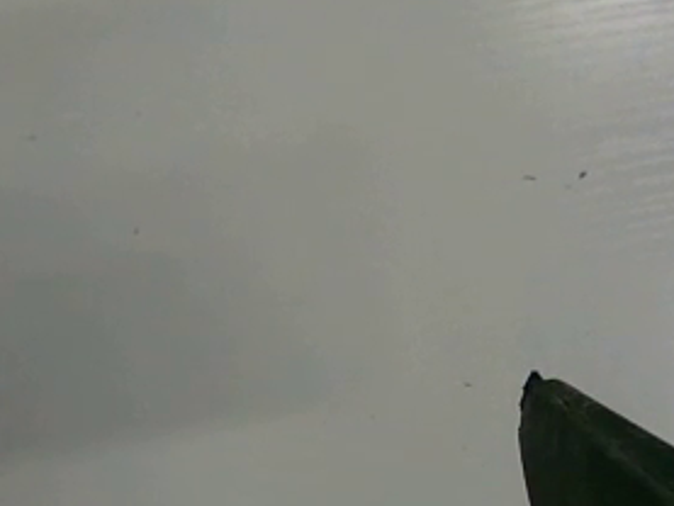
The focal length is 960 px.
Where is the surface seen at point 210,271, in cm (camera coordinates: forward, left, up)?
(33.1, 4.4, -0.6)

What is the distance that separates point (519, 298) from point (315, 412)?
0.08 meters

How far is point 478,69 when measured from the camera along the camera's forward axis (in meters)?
0.31

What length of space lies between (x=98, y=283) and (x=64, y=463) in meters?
0.07

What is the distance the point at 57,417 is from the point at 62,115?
0.11 metres

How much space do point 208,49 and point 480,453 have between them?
0.558 ft

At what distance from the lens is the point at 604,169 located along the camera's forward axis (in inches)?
12.49

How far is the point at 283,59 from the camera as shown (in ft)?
1.02

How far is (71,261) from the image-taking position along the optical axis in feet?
1.09

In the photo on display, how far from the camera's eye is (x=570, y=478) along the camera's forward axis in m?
0.12

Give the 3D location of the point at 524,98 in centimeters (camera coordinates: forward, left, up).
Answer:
(31.3, -6.0, 5.0)

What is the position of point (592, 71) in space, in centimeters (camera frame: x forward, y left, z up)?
(31.0, -8.1, 5.8)

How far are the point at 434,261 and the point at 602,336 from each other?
0.06 m

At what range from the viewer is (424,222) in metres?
0.32

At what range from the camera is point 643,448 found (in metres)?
0.11

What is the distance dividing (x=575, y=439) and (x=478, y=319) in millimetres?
211

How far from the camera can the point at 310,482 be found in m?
0.35

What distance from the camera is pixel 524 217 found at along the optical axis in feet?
1.06

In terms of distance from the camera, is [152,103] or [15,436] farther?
[15,436]

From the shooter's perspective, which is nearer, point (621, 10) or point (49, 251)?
point (621, 10)

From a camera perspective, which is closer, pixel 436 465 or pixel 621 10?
pixel 621 10
